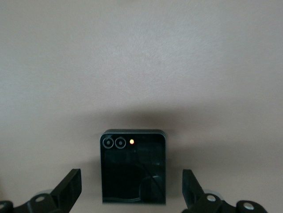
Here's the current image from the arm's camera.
**gap between jaw tips and the black flip phone at x=133, y=170?**
0.9cm

